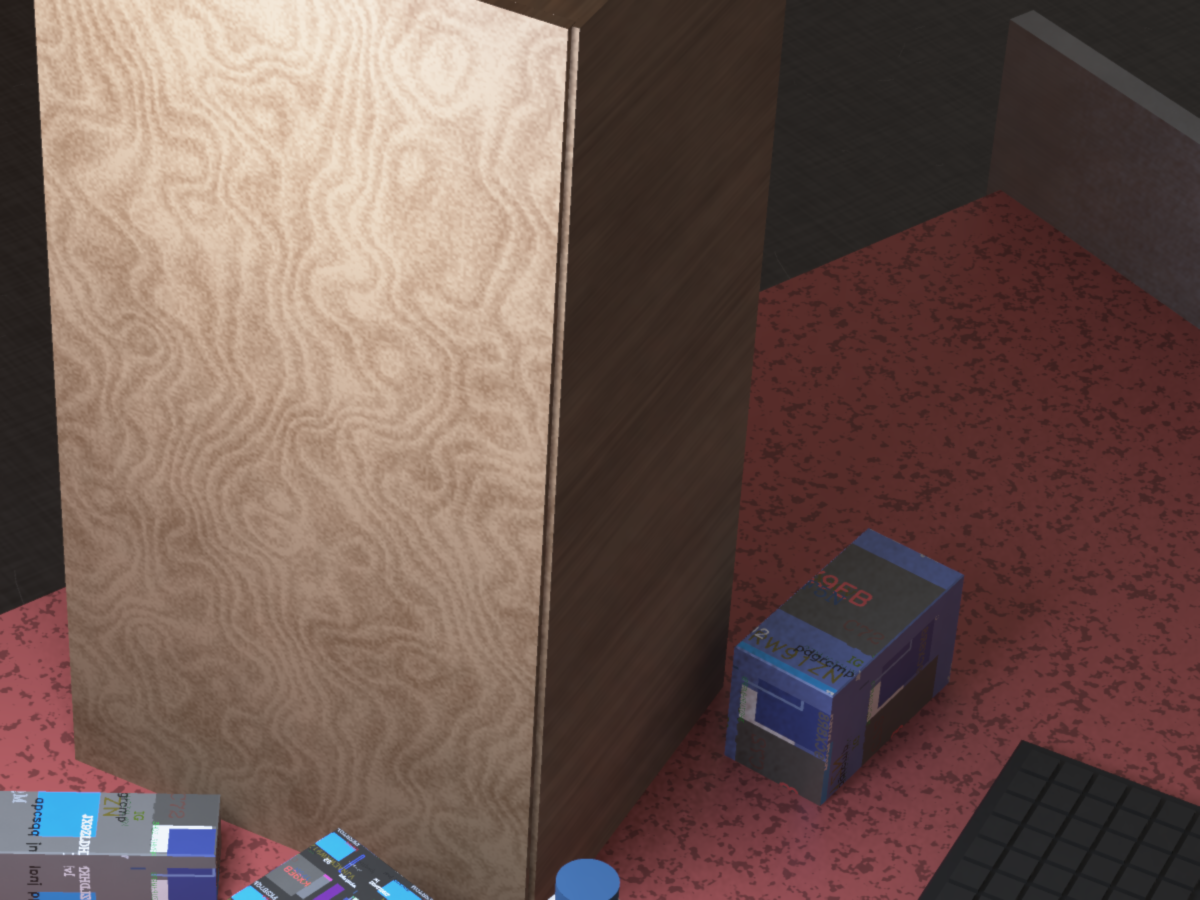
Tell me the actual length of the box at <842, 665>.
0.5 feet.
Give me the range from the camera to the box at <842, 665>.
6.3 feet.
